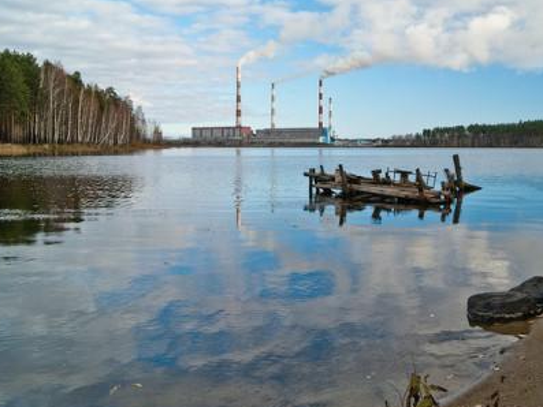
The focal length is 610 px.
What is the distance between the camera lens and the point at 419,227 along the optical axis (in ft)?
76.5

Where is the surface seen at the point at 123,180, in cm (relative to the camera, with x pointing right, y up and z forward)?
(-1047, 162, 4450)

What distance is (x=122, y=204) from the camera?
1151 inches

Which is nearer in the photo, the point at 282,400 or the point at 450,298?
the point at 282,400

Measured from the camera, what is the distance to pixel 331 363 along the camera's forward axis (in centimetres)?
818

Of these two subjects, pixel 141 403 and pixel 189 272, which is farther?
pixel 189 272

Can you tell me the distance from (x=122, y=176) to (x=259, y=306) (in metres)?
39.7

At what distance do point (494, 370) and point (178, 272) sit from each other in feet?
26.2

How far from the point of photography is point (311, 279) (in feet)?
43.9

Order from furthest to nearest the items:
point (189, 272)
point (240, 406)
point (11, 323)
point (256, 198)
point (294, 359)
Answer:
point (256, 198) → point (189, 272) → point (11, 323) → point (294, 359) → point (240, 406)

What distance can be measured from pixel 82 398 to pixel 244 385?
1.85m

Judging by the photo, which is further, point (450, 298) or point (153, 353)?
point (450, 298)

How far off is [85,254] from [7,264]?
75.5 inches

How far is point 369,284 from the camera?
1286cm

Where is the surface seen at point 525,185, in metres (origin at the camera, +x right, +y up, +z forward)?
(19.42, 1.40, 45.13)

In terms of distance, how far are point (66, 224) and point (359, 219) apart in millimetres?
11536

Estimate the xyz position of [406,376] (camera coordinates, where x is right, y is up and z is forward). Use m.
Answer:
(1.73, -2.21, 7.71)

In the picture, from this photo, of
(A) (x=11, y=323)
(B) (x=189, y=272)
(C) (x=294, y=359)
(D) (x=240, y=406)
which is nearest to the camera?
(D) (x=240, y=406)

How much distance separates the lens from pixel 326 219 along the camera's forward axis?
25.4m

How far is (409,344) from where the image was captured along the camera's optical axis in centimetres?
896

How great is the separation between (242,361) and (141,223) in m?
15.1

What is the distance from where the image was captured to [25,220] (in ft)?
76.0

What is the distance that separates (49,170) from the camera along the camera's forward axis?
54201mm
